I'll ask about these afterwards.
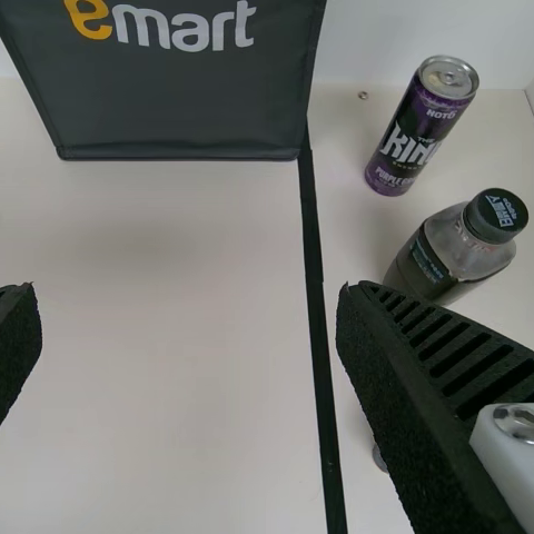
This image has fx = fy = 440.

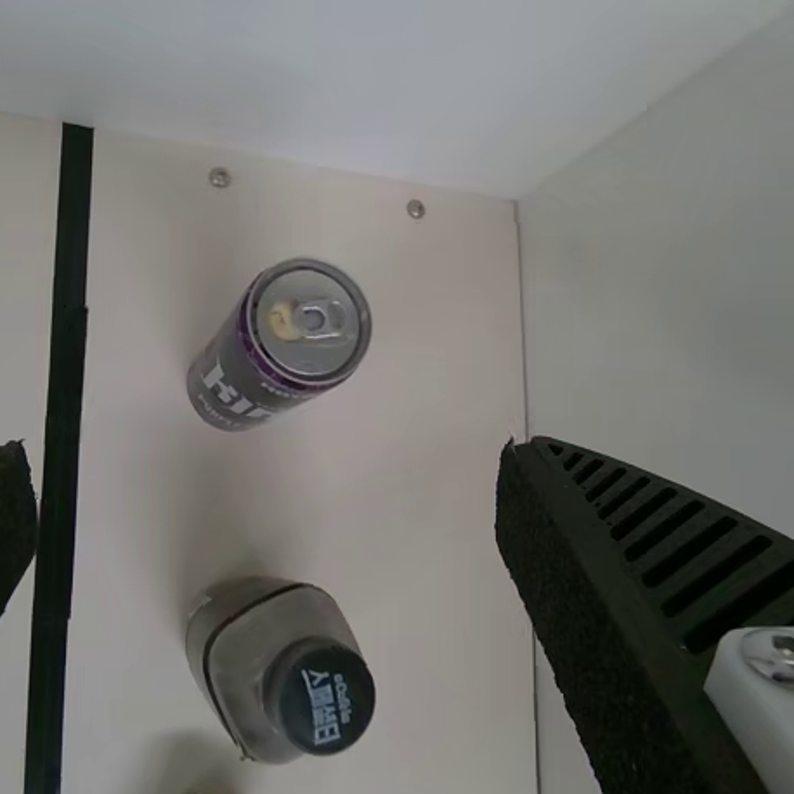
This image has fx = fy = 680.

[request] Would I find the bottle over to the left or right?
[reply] Left.
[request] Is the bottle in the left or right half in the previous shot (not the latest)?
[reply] Right.
